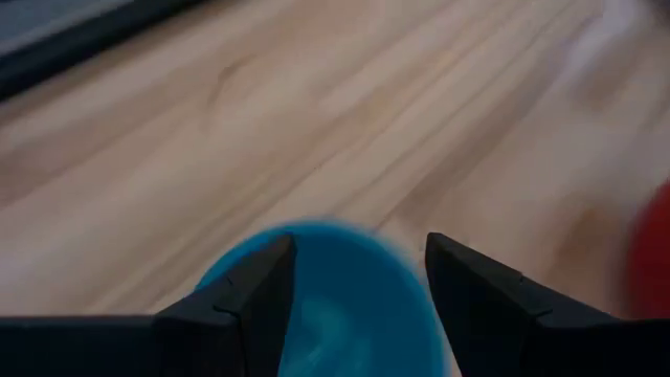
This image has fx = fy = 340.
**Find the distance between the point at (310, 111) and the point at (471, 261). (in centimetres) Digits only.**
24.1

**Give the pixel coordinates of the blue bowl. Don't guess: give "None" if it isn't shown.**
(335, 305)

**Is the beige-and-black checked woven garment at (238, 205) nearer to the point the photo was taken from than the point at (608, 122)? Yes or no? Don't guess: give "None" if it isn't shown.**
None

